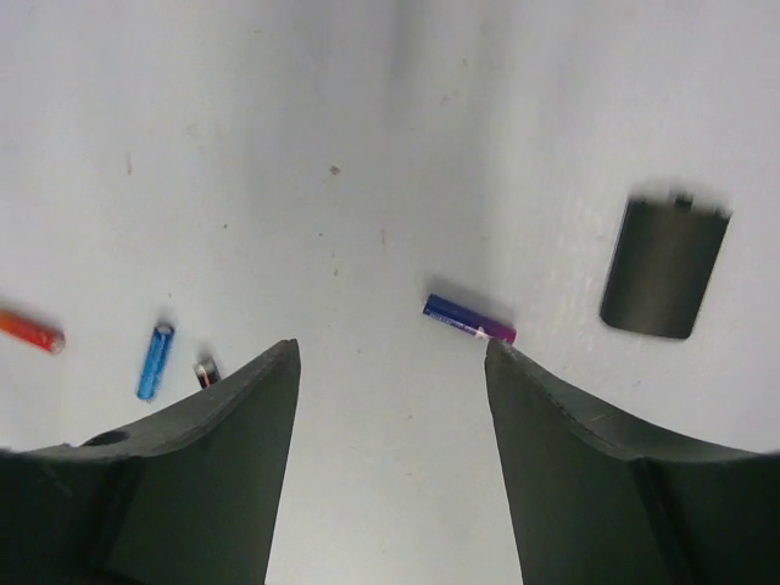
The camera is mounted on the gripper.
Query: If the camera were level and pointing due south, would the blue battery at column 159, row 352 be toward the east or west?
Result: east
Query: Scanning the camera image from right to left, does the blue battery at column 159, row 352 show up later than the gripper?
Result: yes
